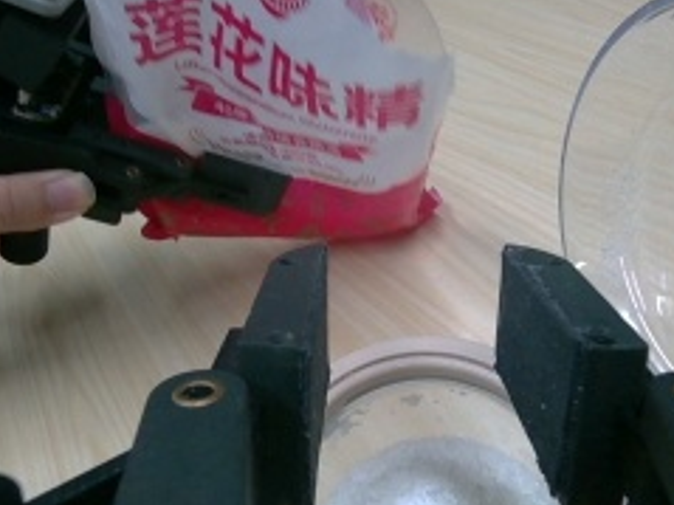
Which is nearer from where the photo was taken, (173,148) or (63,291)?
(173,148)

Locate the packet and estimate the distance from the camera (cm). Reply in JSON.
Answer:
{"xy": [258, 88], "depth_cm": 22.0}

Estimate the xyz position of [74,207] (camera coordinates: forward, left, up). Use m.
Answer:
(0.237, 0.100, 0.017)

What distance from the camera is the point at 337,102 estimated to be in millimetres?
223

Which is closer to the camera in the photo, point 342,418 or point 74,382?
point 342,418

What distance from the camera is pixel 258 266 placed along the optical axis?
0.331 meters

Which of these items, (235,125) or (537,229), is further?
(537,229)

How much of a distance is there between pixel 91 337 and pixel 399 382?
0.708ft

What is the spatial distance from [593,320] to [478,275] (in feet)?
0.713

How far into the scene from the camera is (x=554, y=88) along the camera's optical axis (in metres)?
0.387

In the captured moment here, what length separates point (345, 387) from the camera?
157mm

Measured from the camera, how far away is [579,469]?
0.077 metres

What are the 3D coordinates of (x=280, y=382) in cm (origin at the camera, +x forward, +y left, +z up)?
(7.5, 0.7, -1.6)

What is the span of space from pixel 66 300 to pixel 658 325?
30.1 cm

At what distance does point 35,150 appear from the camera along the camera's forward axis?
0.229 m

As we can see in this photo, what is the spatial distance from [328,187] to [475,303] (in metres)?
0.087

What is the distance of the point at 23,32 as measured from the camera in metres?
0.209

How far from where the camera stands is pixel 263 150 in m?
0.246
